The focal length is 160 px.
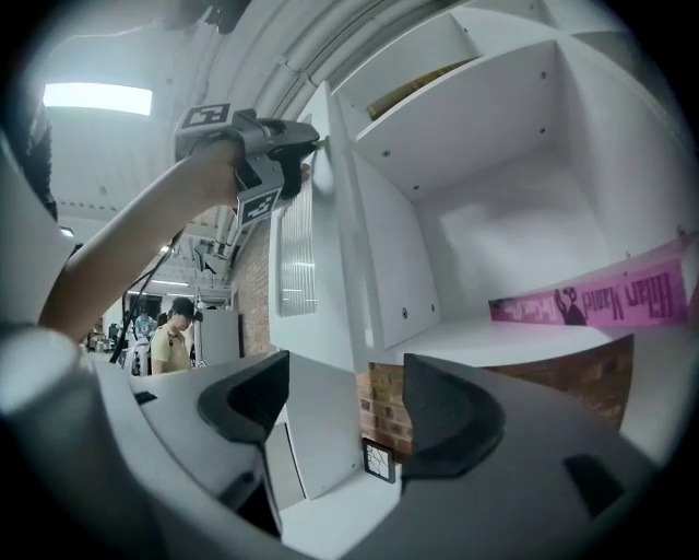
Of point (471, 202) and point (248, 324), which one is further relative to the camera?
point (248, 324)

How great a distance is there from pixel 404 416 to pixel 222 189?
66.8 cm

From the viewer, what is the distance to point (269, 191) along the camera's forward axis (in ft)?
0.496

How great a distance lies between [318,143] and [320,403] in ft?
1.880

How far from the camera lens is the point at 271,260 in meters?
0.377

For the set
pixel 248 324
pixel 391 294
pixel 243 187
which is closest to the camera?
pixel 243 187

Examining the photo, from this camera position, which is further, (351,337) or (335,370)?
(335,370)

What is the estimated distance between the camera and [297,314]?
280 millimetres

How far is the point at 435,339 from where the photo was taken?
0.575 ft

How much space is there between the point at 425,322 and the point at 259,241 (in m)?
1.882

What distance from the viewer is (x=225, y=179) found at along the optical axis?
13.7cm

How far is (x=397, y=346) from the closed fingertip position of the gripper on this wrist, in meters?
0.094

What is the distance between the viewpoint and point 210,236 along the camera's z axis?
2310 millimetres

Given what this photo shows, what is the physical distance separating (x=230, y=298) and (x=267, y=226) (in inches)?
78.84

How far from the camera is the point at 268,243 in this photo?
1433 mm

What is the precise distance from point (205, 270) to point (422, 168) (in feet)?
13.455

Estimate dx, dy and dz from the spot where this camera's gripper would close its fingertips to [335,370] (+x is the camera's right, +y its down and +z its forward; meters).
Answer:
(-0.025, 0.216, 0.329)

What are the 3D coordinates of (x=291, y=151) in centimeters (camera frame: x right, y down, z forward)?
(-8.0, -17.7, 19.7)

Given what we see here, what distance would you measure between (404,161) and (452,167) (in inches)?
4.43

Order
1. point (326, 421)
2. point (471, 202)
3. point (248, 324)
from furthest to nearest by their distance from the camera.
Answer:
point (248, 324) → point (326, 421) → point (471, 202)

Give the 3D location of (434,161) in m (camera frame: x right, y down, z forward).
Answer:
(0.170, -0.224, 0.263)

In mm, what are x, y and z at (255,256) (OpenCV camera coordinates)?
(-1061, -225, 1757)

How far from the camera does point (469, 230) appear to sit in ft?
0.981

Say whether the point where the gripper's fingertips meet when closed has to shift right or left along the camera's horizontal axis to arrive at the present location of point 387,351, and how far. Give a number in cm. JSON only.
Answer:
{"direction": "right", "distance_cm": 4.8}

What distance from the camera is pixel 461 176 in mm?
297

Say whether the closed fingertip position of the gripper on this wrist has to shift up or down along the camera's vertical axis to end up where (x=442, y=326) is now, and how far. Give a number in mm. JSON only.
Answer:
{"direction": "down", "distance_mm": 38}

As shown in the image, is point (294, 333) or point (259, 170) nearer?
point (259, 170)
